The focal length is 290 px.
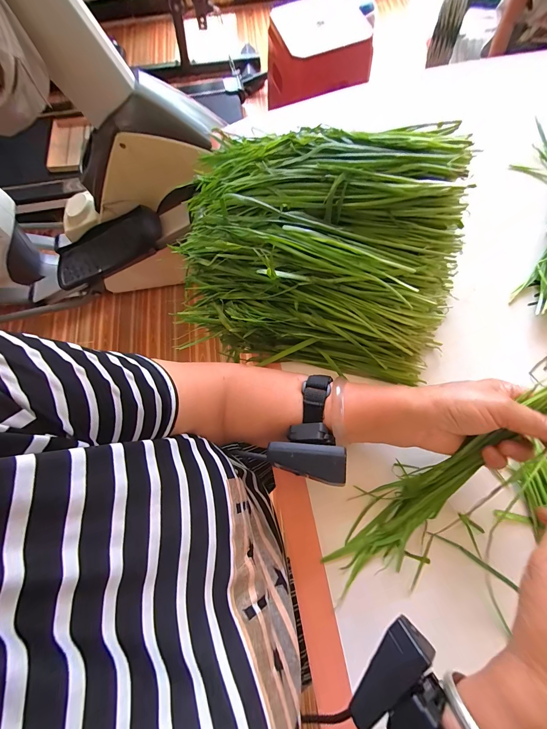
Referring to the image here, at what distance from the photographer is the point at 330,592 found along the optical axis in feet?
0.93

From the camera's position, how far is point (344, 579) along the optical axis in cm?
28.7

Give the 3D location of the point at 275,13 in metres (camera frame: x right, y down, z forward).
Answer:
(0.008, -1.242, 1.010)

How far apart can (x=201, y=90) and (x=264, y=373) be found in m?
1.80

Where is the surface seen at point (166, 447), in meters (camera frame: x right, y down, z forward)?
(-0.076, 0.059, 0.203)

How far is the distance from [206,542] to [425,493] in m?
0.21

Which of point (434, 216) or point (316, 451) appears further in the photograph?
point (434, 216)

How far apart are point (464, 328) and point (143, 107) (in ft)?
2.61

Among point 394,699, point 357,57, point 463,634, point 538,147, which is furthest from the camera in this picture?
point 357,57

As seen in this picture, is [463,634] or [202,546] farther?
[463,634]

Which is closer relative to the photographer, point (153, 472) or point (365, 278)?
point (153, 472)

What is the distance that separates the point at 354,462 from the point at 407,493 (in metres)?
0.06

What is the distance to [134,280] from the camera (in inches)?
43.68

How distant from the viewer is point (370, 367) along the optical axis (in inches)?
13.30

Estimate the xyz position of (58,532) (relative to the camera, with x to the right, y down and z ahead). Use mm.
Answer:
(-104, 81, 138)

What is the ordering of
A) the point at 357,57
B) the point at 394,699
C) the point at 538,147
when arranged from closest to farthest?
the point at 394,699, the point at 538,147, the point at 357,57

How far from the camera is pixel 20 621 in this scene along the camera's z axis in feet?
0.40

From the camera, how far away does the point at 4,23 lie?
41.4 centimetres

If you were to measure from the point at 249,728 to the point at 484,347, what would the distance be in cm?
40.1

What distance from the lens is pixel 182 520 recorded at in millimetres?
191

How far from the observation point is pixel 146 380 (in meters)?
0.22

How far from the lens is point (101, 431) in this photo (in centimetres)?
17.7

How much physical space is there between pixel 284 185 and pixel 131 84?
0.58 m
